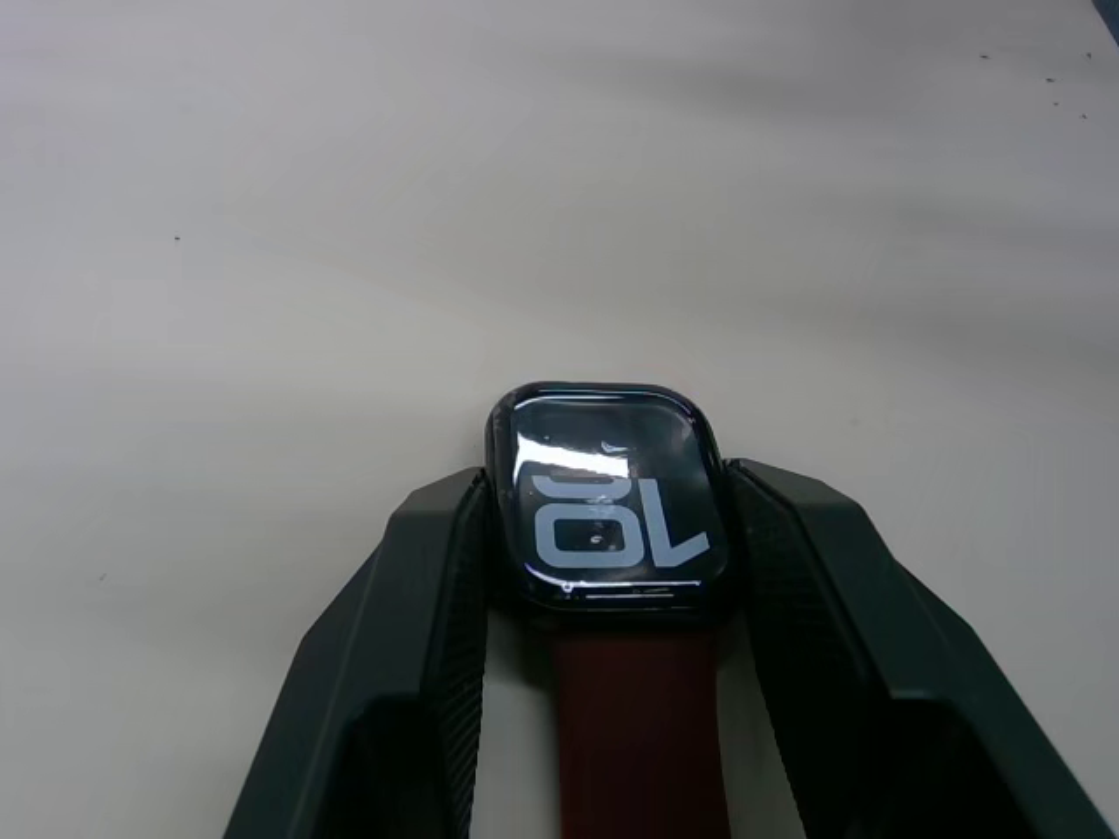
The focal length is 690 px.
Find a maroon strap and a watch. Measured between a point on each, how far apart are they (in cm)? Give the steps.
Maroon strap: pixel (635, 698), depth ≈ 8.3 cm
Watch: pixel (619, 554), depth ≈ 8.8 cm
Offset across the image ≈ 1.6 cm
Depth offset = 8.8 − 8.3 = 0.5 cm
Straight-line distance = √(offset across the image² + depth offset²) = √(1.6² + 0.5²) = 1.7 cm
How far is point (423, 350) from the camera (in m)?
0.121
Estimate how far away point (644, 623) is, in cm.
8.6
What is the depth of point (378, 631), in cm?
6.3
